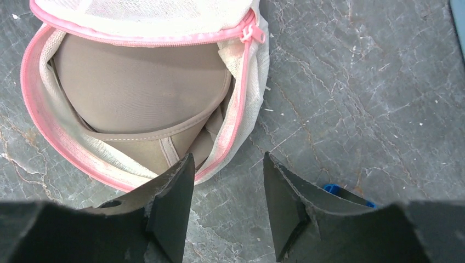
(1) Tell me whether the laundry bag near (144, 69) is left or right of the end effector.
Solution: left
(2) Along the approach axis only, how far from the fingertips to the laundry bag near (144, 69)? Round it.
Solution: 5 cm
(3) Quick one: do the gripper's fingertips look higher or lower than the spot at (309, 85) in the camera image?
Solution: lower
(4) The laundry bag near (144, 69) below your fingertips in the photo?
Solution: no
